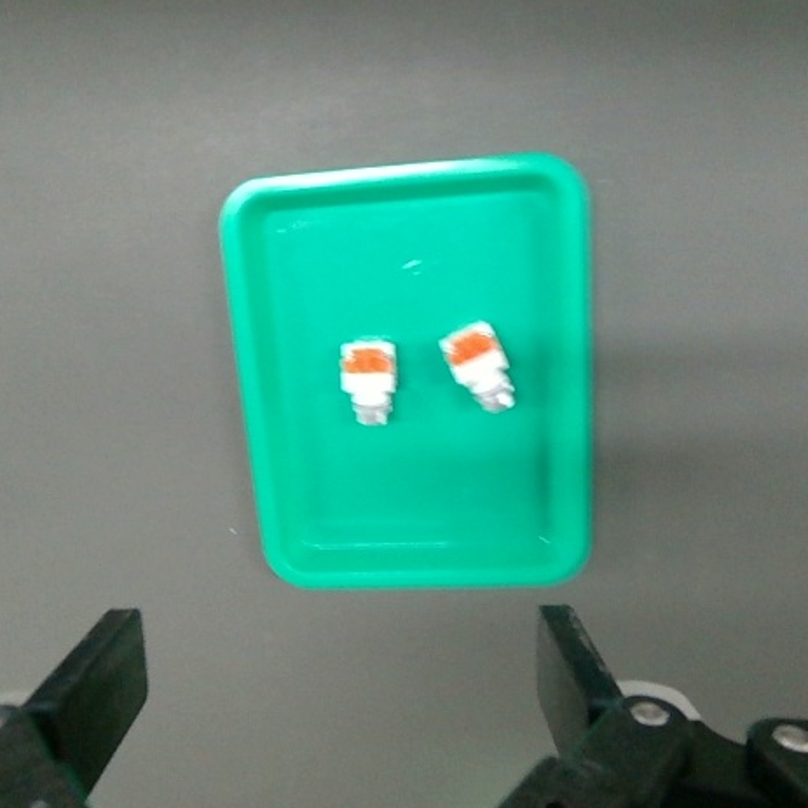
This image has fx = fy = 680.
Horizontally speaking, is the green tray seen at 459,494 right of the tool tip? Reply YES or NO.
YES
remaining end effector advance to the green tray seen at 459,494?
About 396 millimetres along the axis.
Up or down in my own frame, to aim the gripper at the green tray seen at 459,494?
You'd move down.
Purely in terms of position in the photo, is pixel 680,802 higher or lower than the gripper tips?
Pixel 680,802 is lower in the photo.
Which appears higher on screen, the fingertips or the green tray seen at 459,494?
In the shot, the green tray seen at 459,494 appears higher than the fingertips.
